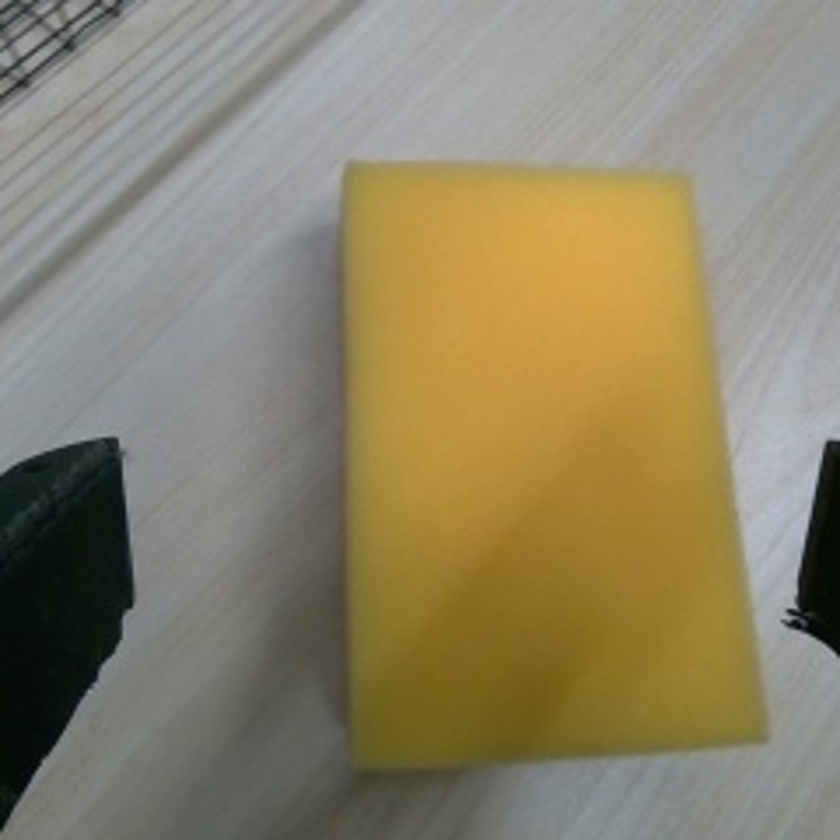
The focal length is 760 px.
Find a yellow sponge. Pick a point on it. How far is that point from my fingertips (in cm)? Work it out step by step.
Where the fingertips would meet: at (464, 470), depth ≈ 11.4 cm
Yellow sponge: at (551, 642), depth ≈ 12.9 cm
Forward = object depth - fingertip depth = 12.9 - 11.4 = 1.5 cm
Right of the fingertips ≈ 1.6 cm
Down from the fingertips ≈ 3.0 cm
Total distance = √(forward² + right² + down²) = √(1.5² + 1.6² + 3.0²) = 3.7 cm
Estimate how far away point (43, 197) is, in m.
0.17
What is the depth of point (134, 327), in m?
0.16
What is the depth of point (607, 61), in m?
0.19
